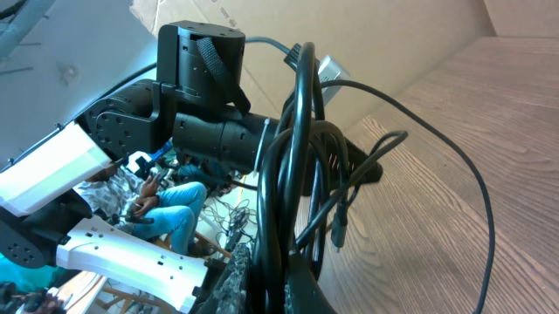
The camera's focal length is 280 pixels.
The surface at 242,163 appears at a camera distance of 0.269m.
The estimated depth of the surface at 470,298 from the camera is 0.337m.
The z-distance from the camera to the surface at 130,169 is 1.916m.
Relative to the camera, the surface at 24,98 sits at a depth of 3.068m.
